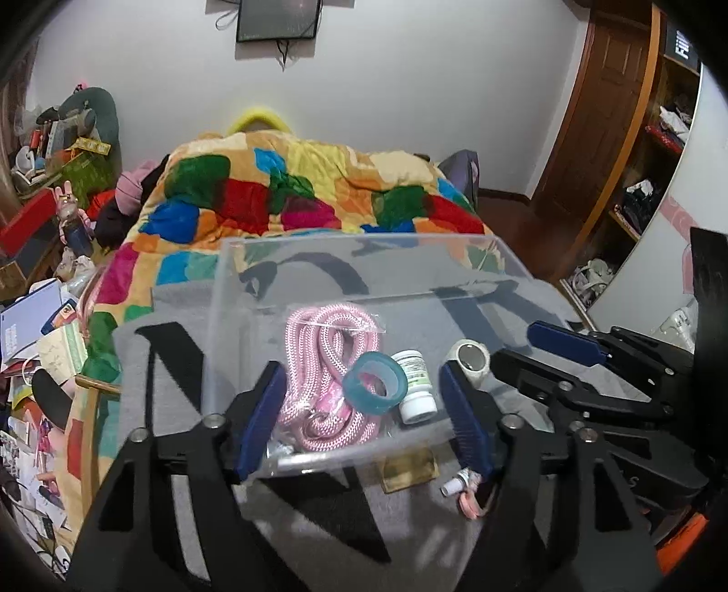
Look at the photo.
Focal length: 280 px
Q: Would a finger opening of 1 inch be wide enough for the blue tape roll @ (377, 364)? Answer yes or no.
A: No.
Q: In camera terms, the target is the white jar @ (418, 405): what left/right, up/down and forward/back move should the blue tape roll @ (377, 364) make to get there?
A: 1.1 inches to the right, 1.1 inches down, 0.2 inches back.
